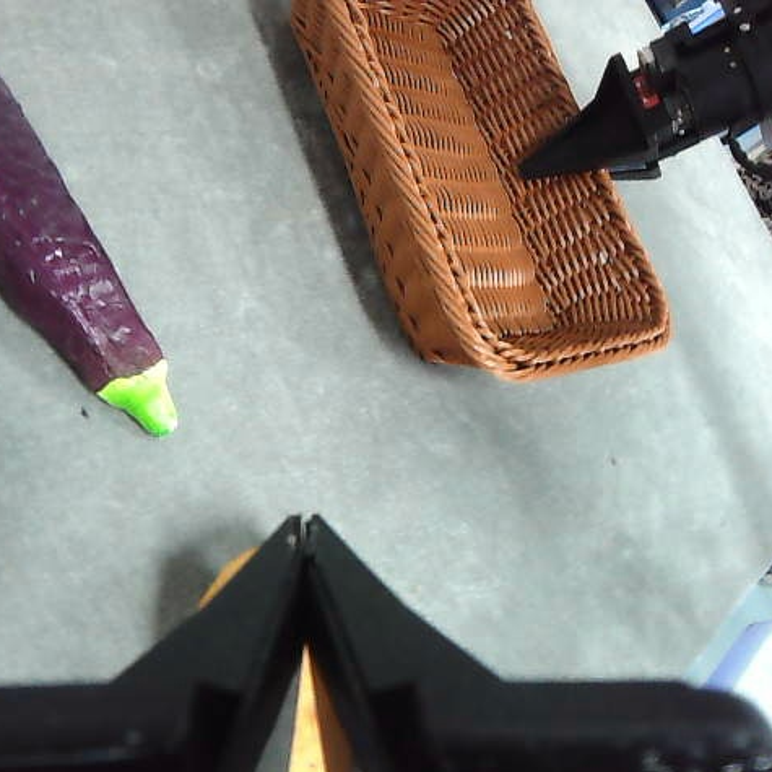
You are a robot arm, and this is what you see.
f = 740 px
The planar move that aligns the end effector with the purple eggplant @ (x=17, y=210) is ten centimetres to the left and four centimetres up.
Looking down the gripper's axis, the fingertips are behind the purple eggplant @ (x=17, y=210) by fourteen centimetres.
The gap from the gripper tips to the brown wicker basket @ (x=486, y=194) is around forty centimetres.
